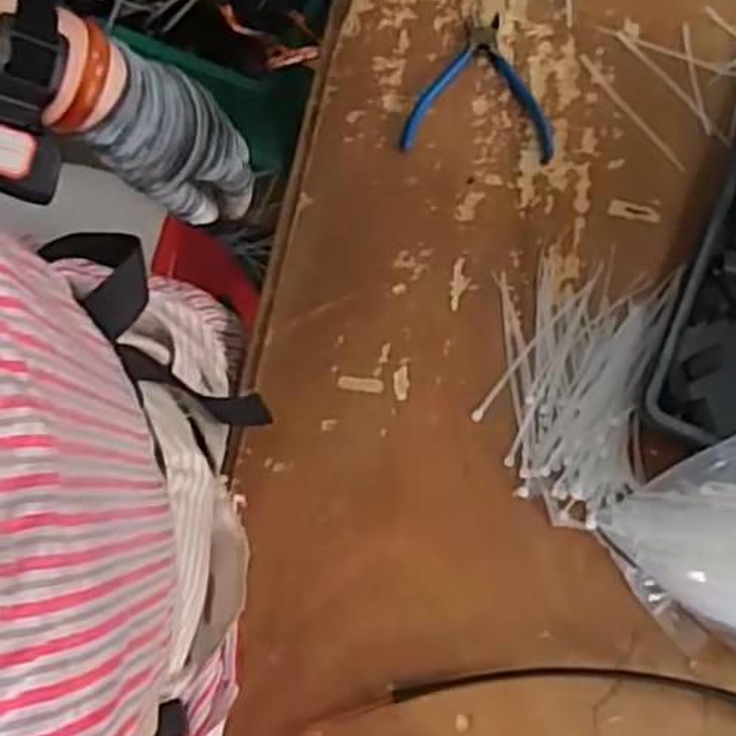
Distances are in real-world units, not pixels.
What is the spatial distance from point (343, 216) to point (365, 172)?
0.044 metres

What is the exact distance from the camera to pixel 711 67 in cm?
71.6

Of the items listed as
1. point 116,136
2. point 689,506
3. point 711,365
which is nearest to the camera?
point 116,136

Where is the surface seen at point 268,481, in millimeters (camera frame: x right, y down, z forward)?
(-72, 81, 629)

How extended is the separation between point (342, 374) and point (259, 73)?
23.63 inches

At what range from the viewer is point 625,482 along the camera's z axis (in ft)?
1.989

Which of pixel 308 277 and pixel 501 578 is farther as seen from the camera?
pixel 308 277

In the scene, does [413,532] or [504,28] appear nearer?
[413,532]

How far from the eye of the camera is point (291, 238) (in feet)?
2.242

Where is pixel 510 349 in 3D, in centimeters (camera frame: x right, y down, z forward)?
(10.8, -1.4, 64.9)

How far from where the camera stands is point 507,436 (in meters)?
0.630

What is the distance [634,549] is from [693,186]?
29.9cm

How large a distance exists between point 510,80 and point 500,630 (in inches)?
17.39

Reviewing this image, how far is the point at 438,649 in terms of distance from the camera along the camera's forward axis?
23.04 inches

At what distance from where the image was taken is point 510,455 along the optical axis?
62.3 centimetres

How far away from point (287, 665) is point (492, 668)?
0.139 meters

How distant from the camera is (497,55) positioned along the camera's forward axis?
721mm

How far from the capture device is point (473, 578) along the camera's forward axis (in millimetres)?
601

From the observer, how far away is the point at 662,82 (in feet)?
2.335

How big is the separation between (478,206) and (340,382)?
0.598ft

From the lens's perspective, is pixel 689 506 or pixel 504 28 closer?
pixel 689 506

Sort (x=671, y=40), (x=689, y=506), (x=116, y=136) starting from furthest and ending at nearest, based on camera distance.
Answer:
(x=671, y=40) → (x=689, y=506) → (x=116, y=136)

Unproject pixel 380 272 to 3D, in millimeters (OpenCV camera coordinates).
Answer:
(10, -74, 669)
